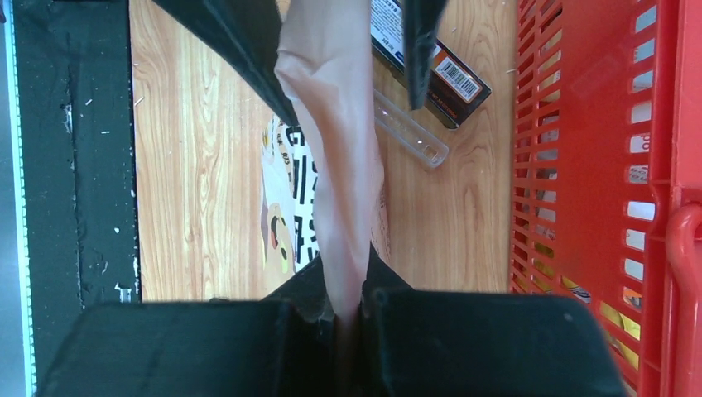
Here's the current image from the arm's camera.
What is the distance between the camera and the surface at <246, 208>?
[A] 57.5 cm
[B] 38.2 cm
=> [B] 38.2 cm
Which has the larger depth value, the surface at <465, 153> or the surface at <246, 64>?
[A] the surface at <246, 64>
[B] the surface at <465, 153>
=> [B] the surface at <465, 153>
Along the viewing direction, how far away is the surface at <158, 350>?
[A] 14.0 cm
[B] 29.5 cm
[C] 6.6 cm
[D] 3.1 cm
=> [D] 3.1 cm
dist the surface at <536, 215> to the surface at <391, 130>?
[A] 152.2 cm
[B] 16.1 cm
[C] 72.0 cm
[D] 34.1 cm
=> [B] 16.1 cm
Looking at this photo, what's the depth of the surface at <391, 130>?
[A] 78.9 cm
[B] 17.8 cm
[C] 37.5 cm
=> [C] 37.5 cm
